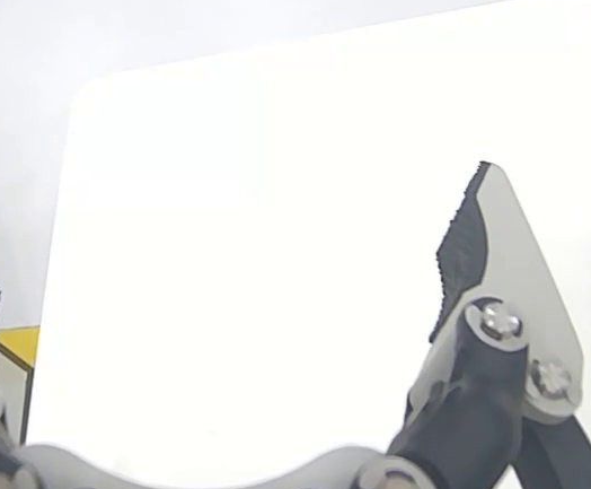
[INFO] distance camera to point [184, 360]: 33.3 cm
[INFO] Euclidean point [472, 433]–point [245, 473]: 24.4 cm
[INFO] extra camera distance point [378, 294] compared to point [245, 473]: 4.9 cm
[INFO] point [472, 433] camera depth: 8.3 cm
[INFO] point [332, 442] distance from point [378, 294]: 8.9 cm
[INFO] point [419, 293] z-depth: 35.1 cm
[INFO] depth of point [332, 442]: 31.1 cm
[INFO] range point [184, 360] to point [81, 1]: 165.9 cm
